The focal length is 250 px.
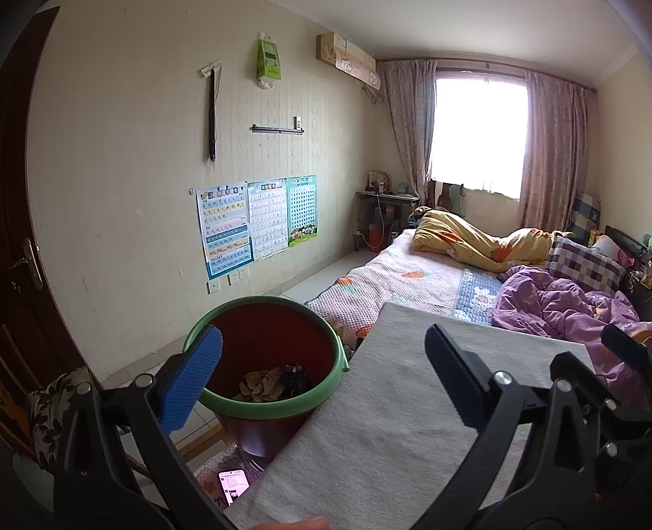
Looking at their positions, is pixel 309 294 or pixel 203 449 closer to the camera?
pixel 203 449

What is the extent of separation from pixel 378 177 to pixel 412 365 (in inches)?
113.28

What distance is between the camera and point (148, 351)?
3.833ft

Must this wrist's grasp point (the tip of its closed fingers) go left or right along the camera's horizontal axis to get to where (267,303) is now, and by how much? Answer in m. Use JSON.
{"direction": "left", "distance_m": 0.104}

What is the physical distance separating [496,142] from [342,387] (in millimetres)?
2915

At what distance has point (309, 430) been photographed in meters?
0.261

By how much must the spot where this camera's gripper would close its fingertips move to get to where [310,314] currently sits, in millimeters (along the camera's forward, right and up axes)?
(281, -24, -66)

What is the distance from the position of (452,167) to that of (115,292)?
320.3 centimetres

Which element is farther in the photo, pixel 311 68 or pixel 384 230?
pixel 384 230

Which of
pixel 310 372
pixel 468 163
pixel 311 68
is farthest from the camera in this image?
pixel 468 163

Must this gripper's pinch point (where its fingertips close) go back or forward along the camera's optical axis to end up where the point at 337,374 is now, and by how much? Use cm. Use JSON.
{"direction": "forward", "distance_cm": 17.3}

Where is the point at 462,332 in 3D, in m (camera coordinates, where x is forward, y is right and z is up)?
(0.431, 0.273, -0.156)

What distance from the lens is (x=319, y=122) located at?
201.4 centimetres

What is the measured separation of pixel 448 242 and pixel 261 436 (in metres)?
1.656

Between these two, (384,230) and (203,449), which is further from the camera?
(384,230)

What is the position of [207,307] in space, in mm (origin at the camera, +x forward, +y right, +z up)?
(1509, -781, -352)

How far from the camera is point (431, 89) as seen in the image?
7.293 ft

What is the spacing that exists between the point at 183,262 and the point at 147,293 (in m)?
0.290

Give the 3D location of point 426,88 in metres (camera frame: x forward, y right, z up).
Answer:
(2.255, 1.166, 1.905)

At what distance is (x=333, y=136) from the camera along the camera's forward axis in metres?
2.214

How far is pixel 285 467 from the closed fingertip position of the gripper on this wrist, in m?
0.232

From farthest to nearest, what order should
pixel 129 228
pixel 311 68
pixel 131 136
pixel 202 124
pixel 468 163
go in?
pixel 468 163 → pixel 311 68 → pixel 202 124 → pixel 129 228 → pixel 131 136

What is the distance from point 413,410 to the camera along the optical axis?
28.4 centimetres

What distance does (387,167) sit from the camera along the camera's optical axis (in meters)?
2.920

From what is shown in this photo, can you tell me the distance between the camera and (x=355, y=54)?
1844mm

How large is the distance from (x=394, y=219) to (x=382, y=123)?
3.982ft

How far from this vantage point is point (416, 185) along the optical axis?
8.960ft
